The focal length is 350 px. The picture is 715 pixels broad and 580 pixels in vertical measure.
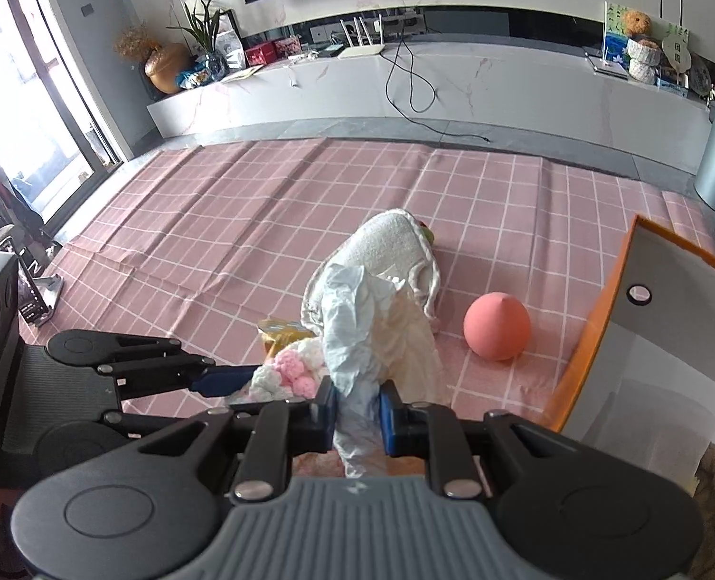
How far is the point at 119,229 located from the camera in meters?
0.56

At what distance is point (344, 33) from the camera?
137.0 centimetres

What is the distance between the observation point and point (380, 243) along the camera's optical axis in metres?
0.31

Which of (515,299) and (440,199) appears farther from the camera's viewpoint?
(440,199)

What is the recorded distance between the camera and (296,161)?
0.52 meters

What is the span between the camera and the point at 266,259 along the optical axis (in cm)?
39.8

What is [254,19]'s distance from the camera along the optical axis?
148.5 cm

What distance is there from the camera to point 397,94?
1331mm

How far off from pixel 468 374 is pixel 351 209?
0.24 metres

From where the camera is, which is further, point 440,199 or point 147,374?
point 440,199

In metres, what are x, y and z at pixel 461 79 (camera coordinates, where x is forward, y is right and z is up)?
(1.156, 0.395, 0.812)

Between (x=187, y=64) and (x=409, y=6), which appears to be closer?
(x=409, y=6)

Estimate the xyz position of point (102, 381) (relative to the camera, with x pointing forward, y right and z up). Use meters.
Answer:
(0.132, -0.120, -0.041)

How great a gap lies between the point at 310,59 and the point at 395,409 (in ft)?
5.72

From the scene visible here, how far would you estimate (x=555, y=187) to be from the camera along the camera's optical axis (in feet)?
1.23

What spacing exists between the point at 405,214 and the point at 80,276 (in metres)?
0.58

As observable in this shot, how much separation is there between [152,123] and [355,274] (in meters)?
2.83

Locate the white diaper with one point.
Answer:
[365, 326]
